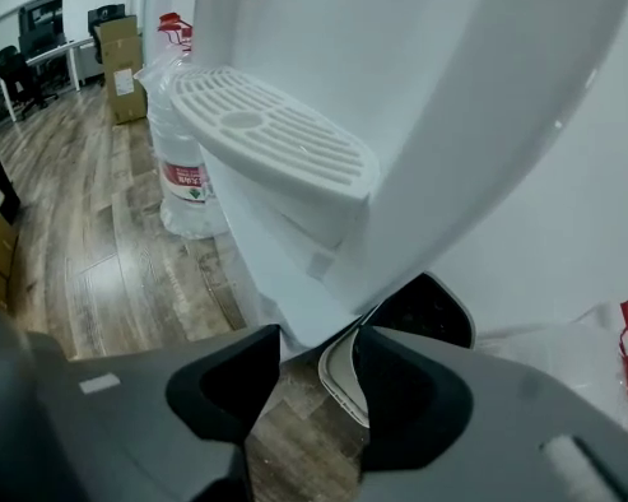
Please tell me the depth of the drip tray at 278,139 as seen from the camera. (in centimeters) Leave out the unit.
6.8
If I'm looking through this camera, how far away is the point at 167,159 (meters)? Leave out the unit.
0.329
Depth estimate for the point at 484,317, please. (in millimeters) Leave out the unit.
303
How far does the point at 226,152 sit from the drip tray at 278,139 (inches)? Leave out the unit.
0.8
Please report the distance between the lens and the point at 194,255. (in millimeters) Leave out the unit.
497
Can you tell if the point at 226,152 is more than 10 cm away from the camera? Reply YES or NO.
NO
